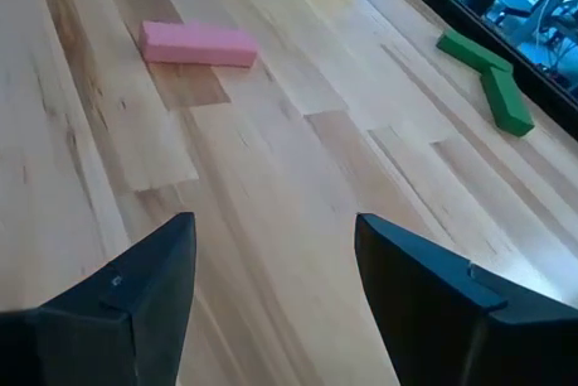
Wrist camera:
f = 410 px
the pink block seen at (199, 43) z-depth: 26 centimeters
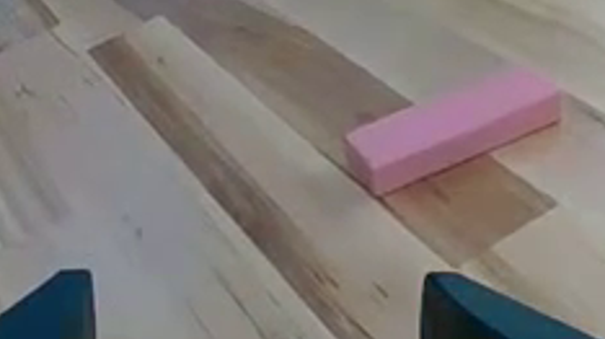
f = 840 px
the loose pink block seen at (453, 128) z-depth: 29 centimeters
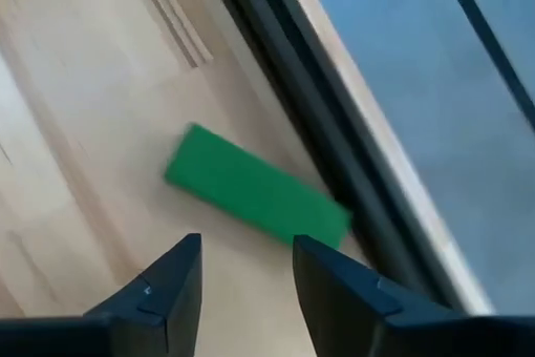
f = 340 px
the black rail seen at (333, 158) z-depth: 14 centimeters
